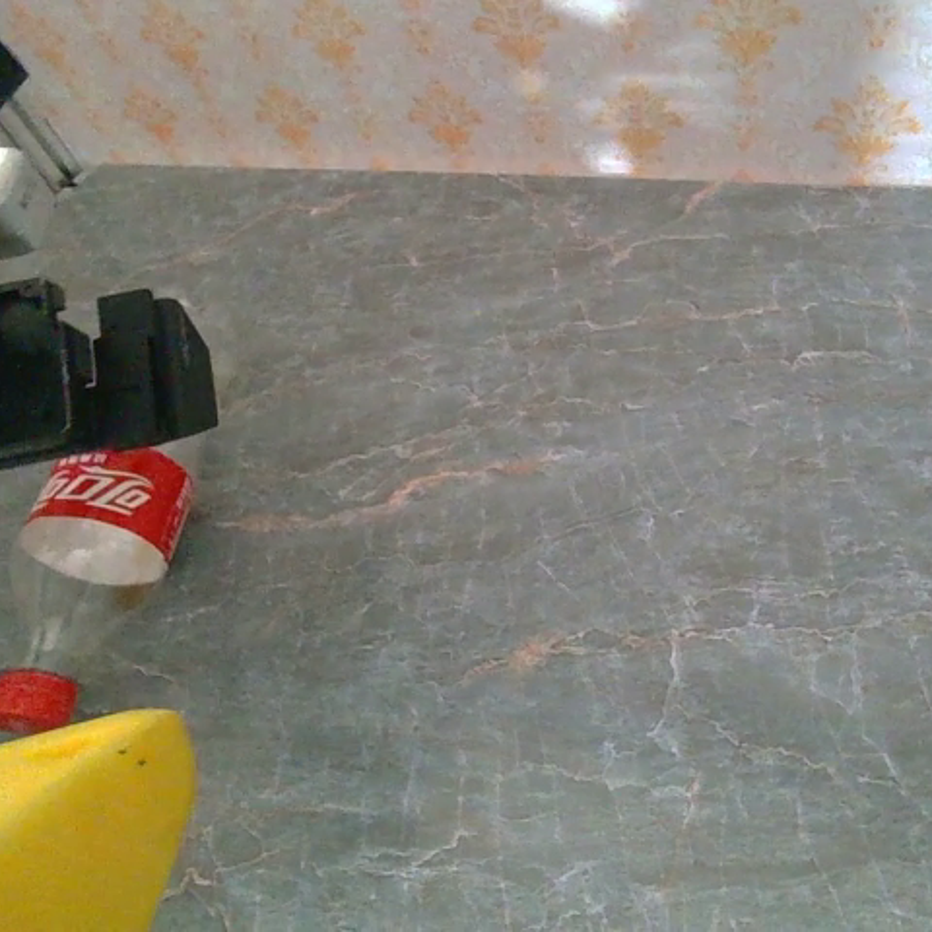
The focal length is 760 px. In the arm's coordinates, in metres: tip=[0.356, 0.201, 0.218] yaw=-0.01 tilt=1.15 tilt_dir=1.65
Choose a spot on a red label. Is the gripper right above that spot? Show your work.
Red label: pixel (115, 509)
Spot straight below the gripper: below the picture
Gap right in the picture ≈ -0.237 m
Gap up in the picture ≈ 0.167 m
Picture right, in the arm's axes = (cos(yaw), sin(yaw)) = (cos(-0.01), sin(-0.01)) = (1.000, -0.010)
Picture up, in the arm's axes = (-sin(yaw), cos(yaw)) = (0.010, 1.000)
Move = gap right × picture right + gap up × picture up = -0.237 × (1.000, -0.010) + 0.167 × (0.010, 1.000) = (-0.235, 0.169) m
Goal = tip + move = (0.356, 0.201) + (-0.235, 0.169) = (0.121, 0.370) m
Distance to move = √((-0.235)² + 0.169²) = 0.289 m
Lined up (within 0.02 m)? 0.289 ≥ 0.02, so no
